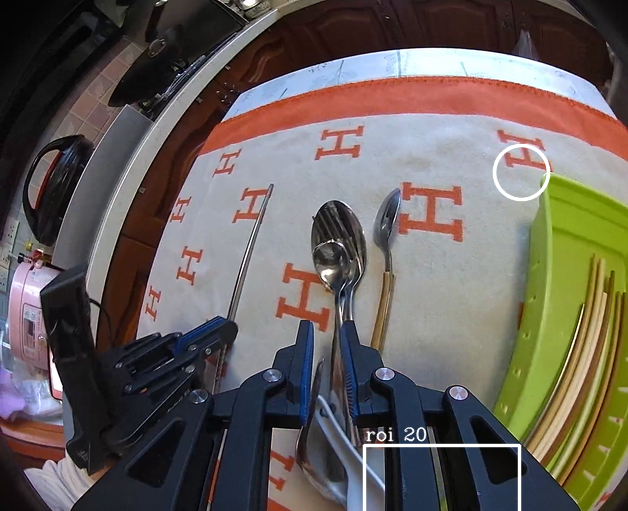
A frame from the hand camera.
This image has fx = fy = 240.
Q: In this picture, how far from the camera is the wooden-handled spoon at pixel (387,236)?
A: Approx. 0.161 m
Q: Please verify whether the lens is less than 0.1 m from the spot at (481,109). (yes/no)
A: No
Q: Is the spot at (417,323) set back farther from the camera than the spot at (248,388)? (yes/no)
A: Yes
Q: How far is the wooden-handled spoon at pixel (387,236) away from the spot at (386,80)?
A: Approx. 0.210 m
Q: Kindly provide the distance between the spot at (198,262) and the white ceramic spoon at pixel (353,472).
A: Approx. 0.261 m
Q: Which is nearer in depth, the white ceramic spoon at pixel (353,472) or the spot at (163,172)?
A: The white ceramic spoon at pixel (353,472)
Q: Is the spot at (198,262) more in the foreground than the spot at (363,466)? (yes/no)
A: No
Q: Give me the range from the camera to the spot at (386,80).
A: Approx. 0.213 m
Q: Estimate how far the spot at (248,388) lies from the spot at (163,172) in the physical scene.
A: Approx. 0.494 m
